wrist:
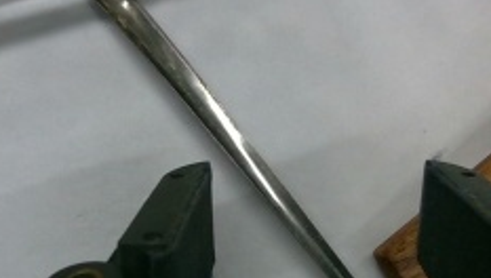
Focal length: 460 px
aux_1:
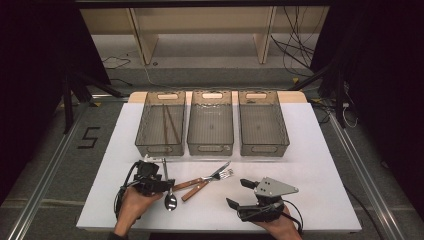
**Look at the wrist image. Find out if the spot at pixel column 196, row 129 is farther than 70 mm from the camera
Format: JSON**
{"value": true}

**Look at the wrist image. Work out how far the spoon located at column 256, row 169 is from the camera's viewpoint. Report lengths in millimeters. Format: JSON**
{"value_mm": 125}

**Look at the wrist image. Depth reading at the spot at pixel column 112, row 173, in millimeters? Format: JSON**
{"value_mm": 122}

